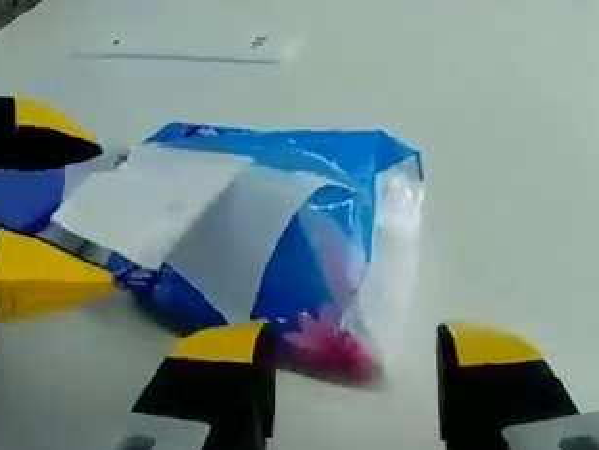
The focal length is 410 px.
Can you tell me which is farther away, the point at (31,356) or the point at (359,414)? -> point at (31,356)
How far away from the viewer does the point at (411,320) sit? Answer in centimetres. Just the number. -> 18.2
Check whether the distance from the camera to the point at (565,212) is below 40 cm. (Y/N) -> Y
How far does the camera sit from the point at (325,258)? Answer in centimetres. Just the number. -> 14.4
